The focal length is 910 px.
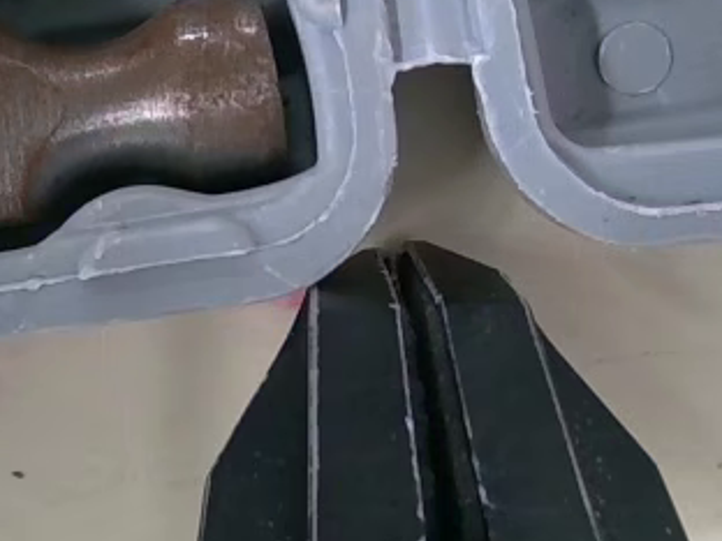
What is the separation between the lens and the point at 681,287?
0.102 meters

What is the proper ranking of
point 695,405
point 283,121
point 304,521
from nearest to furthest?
point 304,521, point 283,121, point 695,405

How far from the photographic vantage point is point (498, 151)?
8.6 cm

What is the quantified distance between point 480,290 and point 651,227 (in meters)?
0.017

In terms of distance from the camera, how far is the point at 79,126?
0.271ft

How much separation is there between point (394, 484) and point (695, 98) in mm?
53

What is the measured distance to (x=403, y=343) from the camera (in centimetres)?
8.1

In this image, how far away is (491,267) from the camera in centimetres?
9.5

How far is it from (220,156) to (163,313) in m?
0.016

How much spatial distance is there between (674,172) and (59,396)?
7.2cm

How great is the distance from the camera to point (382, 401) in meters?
0.071

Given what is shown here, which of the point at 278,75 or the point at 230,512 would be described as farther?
the point at 278,75

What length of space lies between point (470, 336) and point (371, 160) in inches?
0.71

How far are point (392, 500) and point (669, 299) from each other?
53mm

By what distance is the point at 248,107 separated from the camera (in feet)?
0.276

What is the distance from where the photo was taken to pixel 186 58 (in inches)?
3.29

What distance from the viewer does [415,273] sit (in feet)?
0.313

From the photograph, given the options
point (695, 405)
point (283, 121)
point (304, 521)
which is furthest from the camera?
point (695, 405)

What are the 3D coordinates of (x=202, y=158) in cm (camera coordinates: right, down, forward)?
(-1.5, -1.1, 8.5)

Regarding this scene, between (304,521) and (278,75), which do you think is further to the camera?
(278,75)

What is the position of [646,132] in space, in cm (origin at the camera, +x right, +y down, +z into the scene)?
(2.8, -1.4, 9.1)

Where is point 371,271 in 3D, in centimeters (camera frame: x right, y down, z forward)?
(0.1, 0.0, 9.4)

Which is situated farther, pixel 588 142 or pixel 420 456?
pixel 588 142
